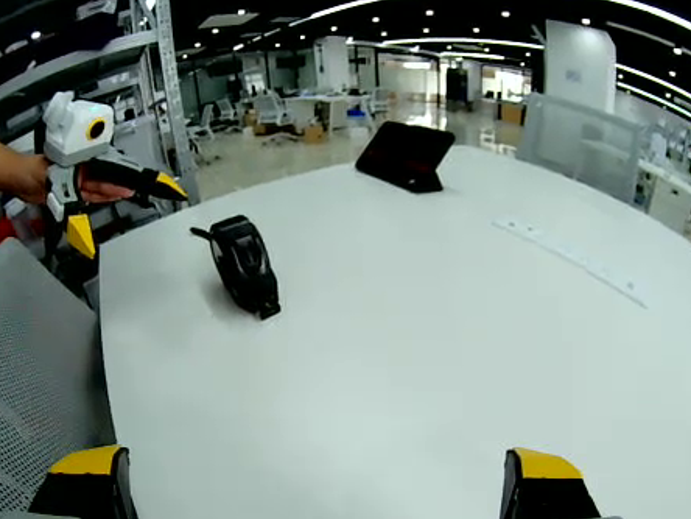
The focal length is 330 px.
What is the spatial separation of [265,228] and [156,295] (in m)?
0.202

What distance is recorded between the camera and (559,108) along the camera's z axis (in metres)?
0.881

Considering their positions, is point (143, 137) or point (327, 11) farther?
point (327, 11)

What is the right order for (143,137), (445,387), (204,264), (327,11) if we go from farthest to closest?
1. (327,11)
2. (143,137)
3. (204,264)
4. (445,387)

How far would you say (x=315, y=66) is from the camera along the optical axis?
5.370 m

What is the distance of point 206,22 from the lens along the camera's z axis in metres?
4.023

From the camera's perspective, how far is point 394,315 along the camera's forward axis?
1.020 feet

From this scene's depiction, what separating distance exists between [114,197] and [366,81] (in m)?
6.015

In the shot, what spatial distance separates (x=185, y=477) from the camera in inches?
6.56

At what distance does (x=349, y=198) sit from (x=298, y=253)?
203 millimetres

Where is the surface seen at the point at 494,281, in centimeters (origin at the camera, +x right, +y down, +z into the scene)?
(17.0, 2.2, 34.9)

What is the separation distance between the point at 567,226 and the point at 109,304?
716 mm

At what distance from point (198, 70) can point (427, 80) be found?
4127 millimetres

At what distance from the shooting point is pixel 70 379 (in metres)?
0.225

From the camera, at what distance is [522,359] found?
0.251 meters

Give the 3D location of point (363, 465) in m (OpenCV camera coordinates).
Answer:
(0.014, 0.131, 0.183)

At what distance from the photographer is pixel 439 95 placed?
5099 mm

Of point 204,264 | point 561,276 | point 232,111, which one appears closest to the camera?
point 561,276

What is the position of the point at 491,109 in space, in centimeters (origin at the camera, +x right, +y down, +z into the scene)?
(252.7, -259.6, 488.0)

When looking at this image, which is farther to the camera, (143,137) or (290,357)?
(143,137)

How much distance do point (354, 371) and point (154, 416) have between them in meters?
0.170

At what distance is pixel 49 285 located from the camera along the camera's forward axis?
0.269 metres
